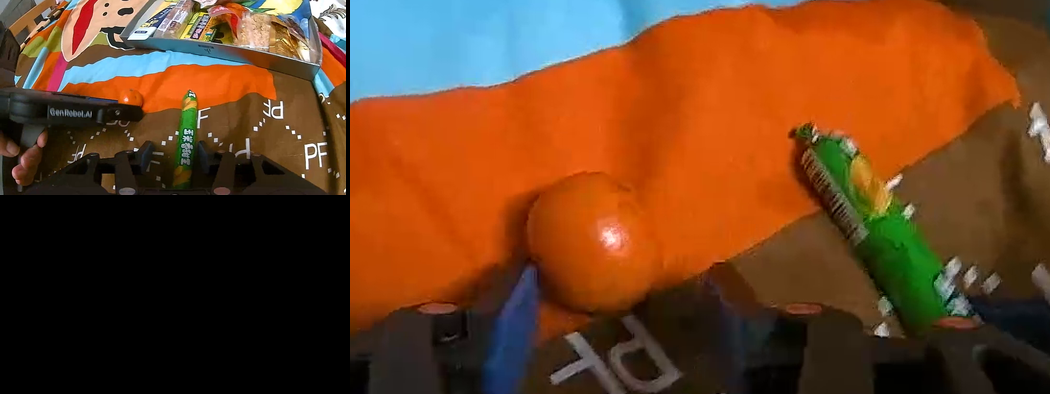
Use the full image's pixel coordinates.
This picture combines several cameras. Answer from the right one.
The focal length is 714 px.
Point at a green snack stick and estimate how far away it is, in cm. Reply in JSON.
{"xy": [873, 233], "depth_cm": 18.7}
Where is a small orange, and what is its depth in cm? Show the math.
Position in the image: (594, 243)
Opposite edges: (560, 179), (624, 308)
Size in pixels = sqrt((624 - 560)^2 + (308 - 179)^2) = 144 px
True size ≈ 3.2 cm
Depth = focal length * true size / size in pixels = 714 * 3.2 / 144 = 15.9 cm
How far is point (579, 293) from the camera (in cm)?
14.8
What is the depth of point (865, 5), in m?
0.255
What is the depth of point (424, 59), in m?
0.186
